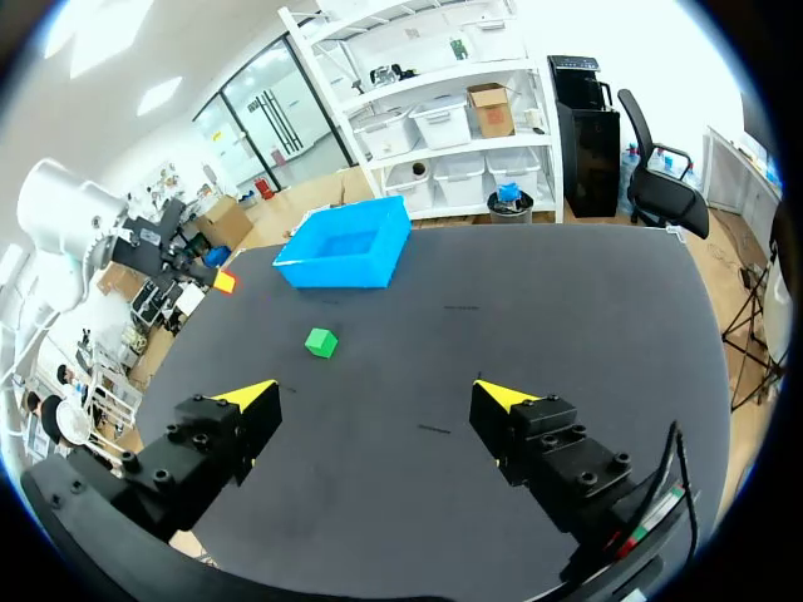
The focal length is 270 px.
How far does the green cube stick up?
2.7 cm

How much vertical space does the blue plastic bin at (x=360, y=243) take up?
7.2 cm

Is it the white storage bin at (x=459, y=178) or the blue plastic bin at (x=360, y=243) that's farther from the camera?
the white storage bin

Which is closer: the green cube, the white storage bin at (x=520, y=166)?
the green cube

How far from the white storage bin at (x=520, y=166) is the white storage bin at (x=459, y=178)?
37.6 cm

